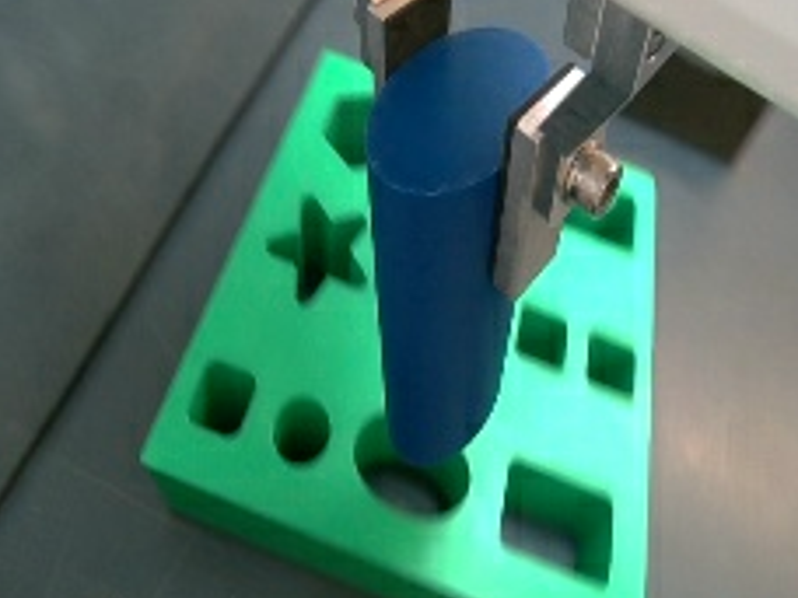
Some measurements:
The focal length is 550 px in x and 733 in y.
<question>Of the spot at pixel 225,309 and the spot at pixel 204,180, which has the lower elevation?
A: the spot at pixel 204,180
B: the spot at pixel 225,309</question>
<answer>A</answer>
